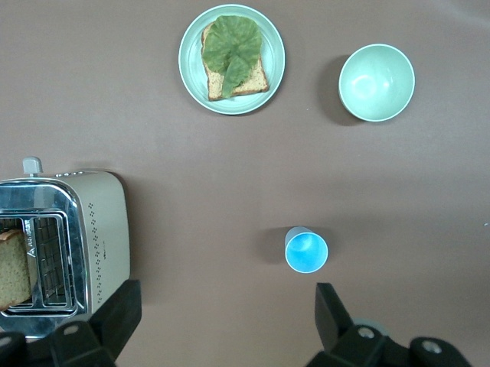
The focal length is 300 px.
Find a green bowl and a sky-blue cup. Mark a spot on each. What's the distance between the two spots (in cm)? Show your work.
Green bowl: at (377, 82), depth: about 56.3 cm
Sky-blue cup: at (307, 250), depth: about 58.9 cm
Gap in the image plane: about 35.1 cm
Depth gap = 58.9 - 56.3 = 2.6 cm
Total distance = sqrt(gap in the image plane^2 + depth gap^2) = sqrt(35.1^2 + 2.6^2) = 35.2 cm
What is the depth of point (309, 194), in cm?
60.5
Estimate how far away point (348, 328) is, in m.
0.11
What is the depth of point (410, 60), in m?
0.57
